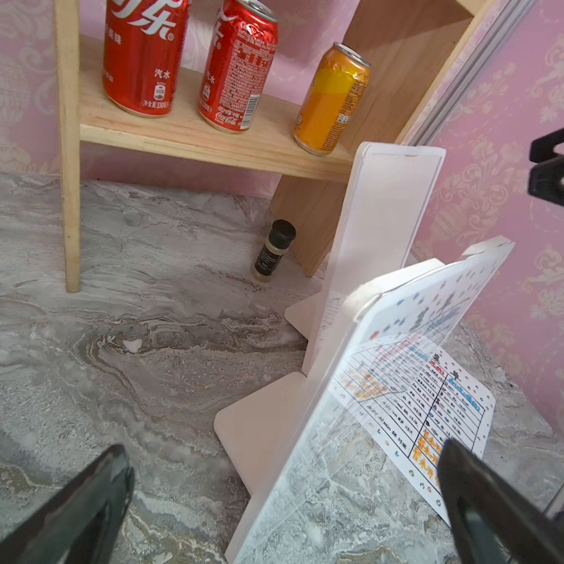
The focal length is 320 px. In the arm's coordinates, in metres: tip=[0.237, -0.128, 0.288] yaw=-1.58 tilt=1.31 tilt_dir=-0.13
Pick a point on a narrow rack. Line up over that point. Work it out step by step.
Narrow rack: at (261, 424)
Going straight down, the gripper lands: below the image
Error right in the image ≈ 0.091 m
Error up in the image ≈ 0.130 m
Image right, in the arm's axes = (cos(yaw), sin(yaw)) = (cos(-1.58), sin(-1.58)) = (-0.009, -1.000)
Image up, in the arm's axes = (-sin(yaw), cos(yaw)) = (1.000, -0.009)
Move = error right * image right + error up * image up = 0.091 * (-0.009, -1.000) + 0.130 * (1.000, -0.009) = (0.129, -0.092) m
Target = tip + move = (0.237, -0.128) + (0.129, -0.092) = (0.366, -0.220) m
Length of the move = sqrt(0.129^2 + (-0.092)^2) = 0.158 m
Lined up to begin with (within 0.02 m)? 0.158 >= 0.02, so no
